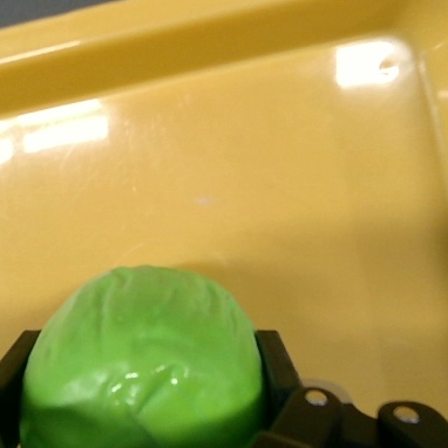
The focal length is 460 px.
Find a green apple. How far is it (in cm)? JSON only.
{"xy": [142, 370], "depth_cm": 11.1}
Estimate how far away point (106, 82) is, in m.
0.188
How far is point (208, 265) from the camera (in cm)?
19.1
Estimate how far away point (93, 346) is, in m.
0.115
